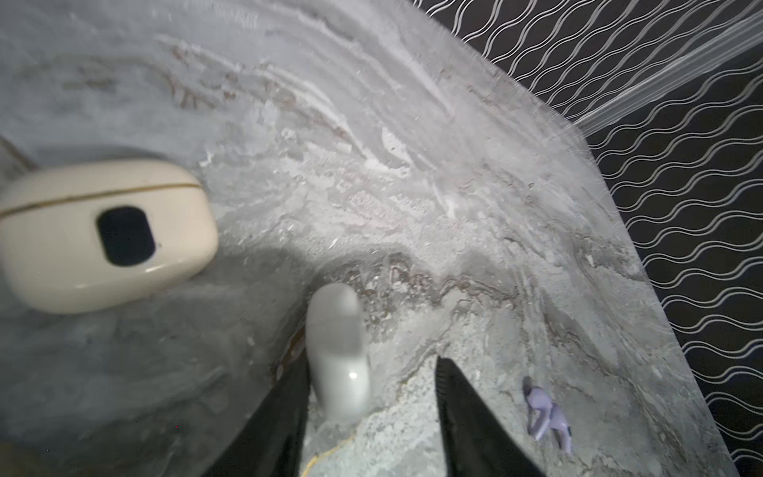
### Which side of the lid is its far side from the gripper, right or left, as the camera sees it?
left

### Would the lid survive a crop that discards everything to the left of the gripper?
no

